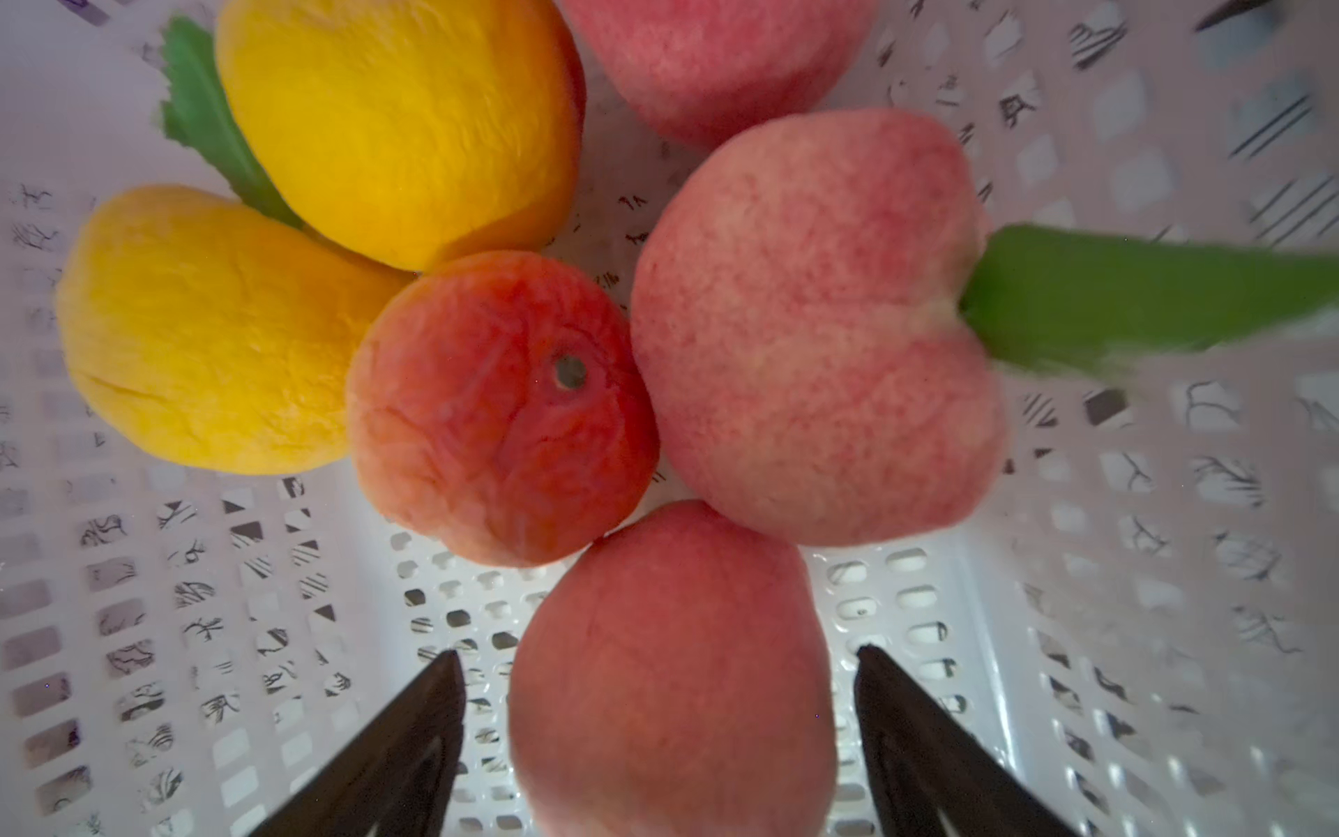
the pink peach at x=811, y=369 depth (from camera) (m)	0.070
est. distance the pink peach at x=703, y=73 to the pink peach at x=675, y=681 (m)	0.104
